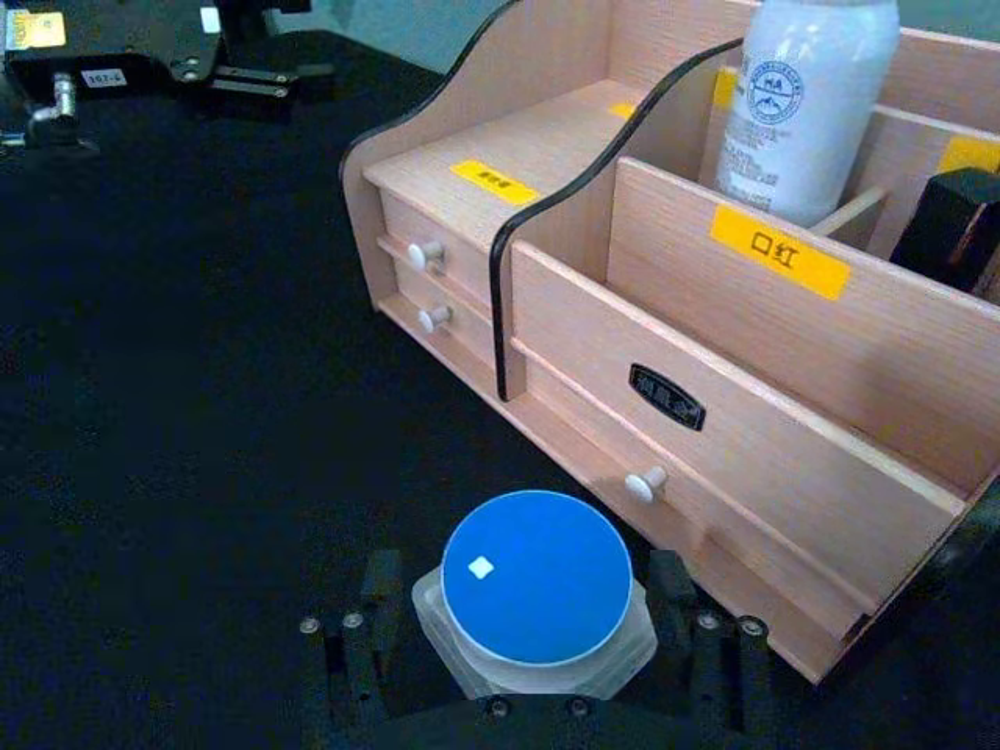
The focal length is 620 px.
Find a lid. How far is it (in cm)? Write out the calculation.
Pixel: (536, 571)
Edge pixels: (442, 578), (632, 578)
Apparent span = 632 - 442 = 190 px
True span ~ 5.2 cm
Distance = focal length * true span / apparent span = 620 * 5.2 / 190 = 17.0 cm
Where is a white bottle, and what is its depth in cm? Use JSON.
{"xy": [817, 55], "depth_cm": 18.0}
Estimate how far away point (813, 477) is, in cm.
16.6
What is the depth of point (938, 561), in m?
0.135
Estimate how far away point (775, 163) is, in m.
0.203
